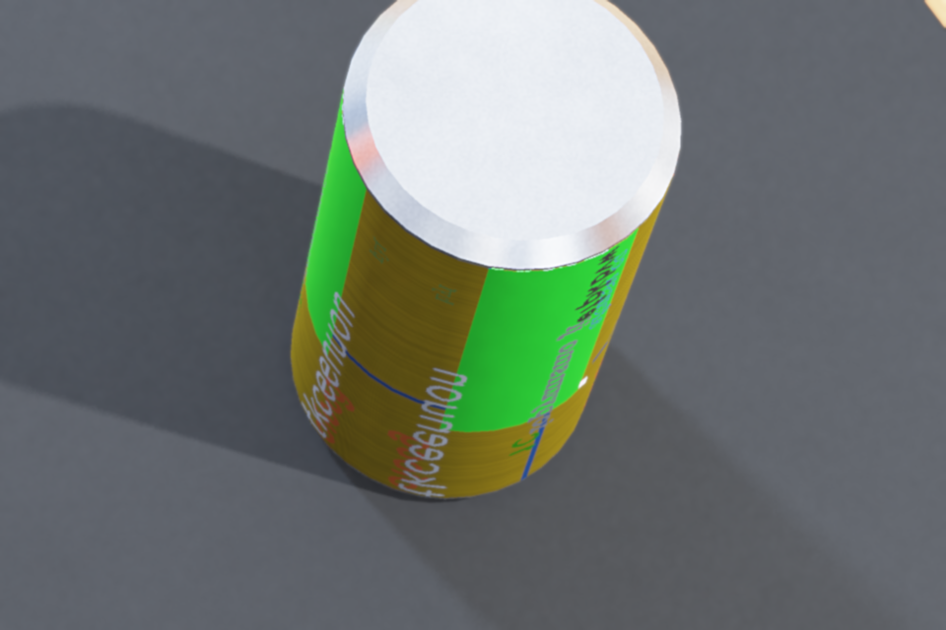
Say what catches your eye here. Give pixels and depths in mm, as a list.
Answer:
- can (478, 235): 748 mm

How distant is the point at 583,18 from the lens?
2.529ft

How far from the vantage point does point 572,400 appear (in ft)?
2.72

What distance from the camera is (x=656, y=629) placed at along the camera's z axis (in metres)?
0.85

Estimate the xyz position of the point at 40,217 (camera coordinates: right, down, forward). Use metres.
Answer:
(-0.096, -0.022, 0.873)

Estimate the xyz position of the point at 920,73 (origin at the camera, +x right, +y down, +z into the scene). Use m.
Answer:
(0.104, -0.056, 0.918)

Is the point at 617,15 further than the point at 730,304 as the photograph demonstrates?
No

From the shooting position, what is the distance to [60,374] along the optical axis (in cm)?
85.7

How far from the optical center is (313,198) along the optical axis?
88.4cm

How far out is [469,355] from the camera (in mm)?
786

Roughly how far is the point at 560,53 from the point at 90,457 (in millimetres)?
153

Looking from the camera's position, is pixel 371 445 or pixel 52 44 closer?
pixel 371 445

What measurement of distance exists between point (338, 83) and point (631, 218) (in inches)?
6.20

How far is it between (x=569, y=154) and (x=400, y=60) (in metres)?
0.04

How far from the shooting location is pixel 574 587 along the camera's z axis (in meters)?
0.85

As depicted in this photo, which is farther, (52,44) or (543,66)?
(52,44)

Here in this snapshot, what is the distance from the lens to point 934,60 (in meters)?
0.92

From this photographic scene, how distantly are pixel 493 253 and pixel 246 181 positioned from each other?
0.15 meters
